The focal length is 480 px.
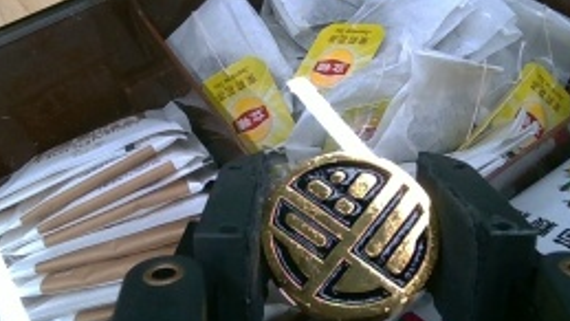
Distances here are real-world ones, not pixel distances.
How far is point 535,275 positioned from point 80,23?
0.511ft

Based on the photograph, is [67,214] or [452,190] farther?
[67,214]

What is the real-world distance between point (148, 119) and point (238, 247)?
0.11 metres

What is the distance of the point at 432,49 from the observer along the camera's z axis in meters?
0.15

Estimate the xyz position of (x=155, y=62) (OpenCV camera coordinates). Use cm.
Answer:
(-5.1, -3.8, 18.9)

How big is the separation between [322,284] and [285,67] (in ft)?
0.34

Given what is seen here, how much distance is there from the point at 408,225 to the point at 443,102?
74 millimetres

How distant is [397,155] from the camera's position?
0.475ft

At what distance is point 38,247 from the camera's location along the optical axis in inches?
5.32

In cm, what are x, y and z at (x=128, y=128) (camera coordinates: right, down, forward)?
(-5.3, -1.1, 16.6)

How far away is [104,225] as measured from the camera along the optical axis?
137 millimetres

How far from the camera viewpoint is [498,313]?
0.236 feet

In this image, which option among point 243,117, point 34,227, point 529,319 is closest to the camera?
point 529,319

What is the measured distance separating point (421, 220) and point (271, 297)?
33 millimetres

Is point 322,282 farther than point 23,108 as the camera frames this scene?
No

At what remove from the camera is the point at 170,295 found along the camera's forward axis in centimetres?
6.4

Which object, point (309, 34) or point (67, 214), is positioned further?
point (309, 34)

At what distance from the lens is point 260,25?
0.17 meters

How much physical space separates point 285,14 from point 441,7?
5.5cm

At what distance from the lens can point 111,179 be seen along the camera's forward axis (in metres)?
0.15

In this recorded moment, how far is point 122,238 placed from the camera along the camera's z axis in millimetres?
132

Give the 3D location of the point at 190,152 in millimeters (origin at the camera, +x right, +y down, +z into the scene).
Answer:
(-30, -2, 154)

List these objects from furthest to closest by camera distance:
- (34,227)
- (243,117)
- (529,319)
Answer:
(243,117)
(34,227)
(529,319)
